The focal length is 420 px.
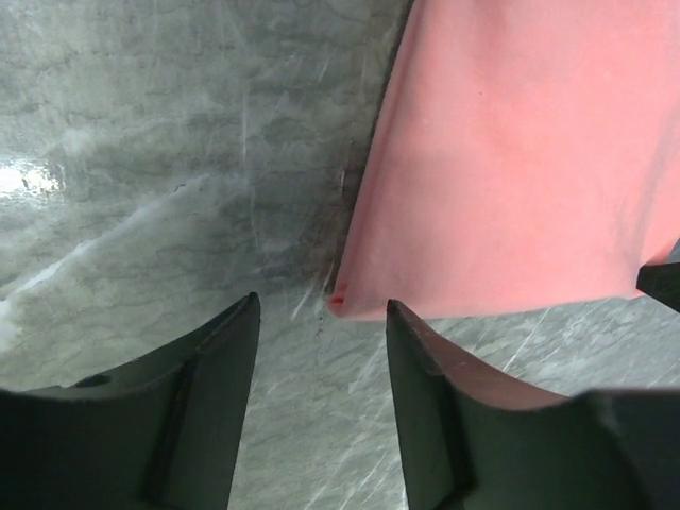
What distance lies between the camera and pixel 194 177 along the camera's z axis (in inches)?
5.19

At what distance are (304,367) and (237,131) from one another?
0.11 metres

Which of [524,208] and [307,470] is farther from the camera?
[307,470]

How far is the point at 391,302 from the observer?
14.7 centimetres

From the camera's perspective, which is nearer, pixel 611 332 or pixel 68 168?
pixel 68 168

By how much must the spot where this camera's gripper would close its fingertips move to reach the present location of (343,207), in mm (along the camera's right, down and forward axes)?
(8, -37, 9)

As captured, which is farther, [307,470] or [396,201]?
[307,470]

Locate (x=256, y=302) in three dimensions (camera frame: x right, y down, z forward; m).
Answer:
(-0.029, 0.015, 0.145)

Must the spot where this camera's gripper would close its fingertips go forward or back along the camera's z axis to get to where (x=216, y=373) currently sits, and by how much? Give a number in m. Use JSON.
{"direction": "back", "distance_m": 0.052}

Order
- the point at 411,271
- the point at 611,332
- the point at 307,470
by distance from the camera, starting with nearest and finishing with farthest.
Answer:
the point at 411,271, the point at 307,470, the point at 611,332

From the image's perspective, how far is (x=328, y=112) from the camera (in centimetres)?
13.8

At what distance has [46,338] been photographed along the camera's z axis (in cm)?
13.8

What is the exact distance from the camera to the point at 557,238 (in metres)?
0.20

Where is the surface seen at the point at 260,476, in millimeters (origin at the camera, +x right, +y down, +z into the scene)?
(-41, 117, 220)

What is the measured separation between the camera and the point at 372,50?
5.25 inches

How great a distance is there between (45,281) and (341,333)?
11.5 centimetres

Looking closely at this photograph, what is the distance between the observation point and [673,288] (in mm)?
239

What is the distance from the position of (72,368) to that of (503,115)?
18.3 cm

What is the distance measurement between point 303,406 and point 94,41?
0.555 ft

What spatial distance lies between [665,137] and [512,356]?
14.3 centimetres

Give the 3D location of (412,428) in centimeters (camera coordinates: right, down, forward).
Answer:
(1.7, 3.9, 9.4)

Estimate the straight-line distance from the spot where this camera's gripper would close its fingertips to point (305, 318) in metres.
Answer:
0.03

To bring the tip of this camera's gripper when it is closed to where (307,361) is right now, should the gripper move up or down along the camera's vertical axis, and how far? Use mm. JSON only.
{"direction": "down", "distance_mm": 30}

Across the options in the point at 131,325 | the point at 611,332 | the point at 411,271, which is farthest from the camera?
the point at 611,332

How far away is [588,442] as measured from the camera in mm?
34

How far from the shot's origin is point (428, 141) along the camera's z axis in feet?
0.49

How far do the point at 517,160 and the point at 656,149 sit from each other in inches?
3.34
